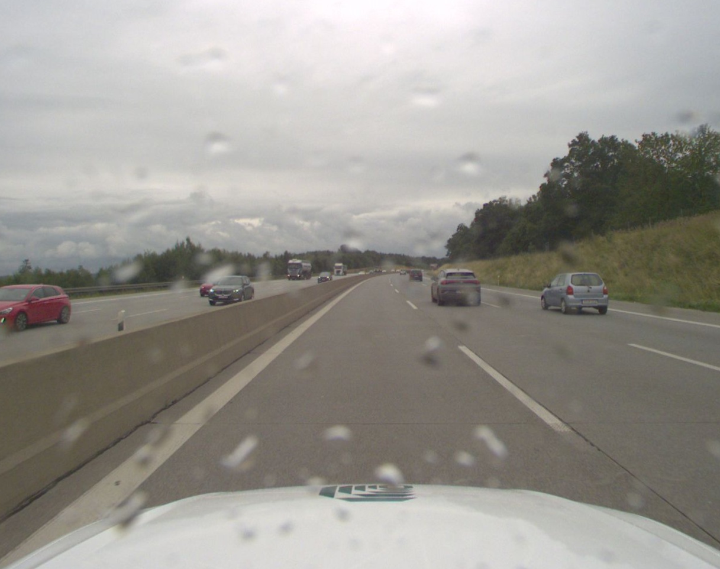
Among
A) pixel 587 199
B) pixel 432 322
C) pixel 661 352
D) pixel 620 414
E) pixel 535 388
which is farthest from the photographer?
pixel 587 199

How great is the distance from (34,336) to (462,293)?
589 inches

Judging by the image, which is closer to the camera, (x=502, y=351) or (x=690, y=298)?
(x=502, y=351)

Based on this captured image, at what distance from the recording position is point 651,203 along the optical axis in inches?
2471

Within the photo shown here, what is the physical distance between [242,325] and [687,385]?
7413mm

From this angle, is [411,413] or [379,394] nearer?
[411,413]

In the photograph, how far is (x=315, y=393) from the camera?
7166 mm

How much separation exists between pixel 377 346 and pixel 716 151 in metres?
63.3

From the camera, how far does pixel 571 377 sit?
323 inches

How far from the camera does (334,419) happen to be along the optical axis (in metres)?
5.95

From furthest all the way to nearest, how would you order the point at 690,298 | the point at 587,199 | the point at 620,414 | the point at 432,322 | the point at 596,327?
the point at 587,199, the point at 690,298, the point at 432,322, the point at 596,327, the point at 620,414

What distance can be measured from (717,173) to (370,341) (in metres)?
60.7

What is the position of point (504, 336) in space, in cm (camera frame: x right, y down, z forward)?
(329, 116, 1310)

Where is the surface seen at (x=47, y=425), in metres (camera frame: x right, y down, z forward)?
(-2.34, 1.04, 4.33)

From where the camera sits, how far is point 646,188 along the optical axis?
6265cm

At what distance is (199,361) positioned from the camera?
8.02 meters

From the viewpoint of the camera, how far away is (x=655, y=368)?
884cm

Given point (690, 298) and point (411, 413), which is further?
point (690, 298)

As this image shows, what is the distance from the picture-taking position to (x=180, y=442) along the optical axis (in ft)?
17.0

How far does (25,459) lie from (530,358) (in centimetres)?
799

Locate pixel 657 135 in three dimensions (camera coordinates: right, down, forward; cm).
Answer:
(3443, -1712, 6599)

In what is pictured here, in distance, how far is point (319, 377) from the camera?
834cm

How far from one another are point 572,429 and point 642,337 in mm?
8339
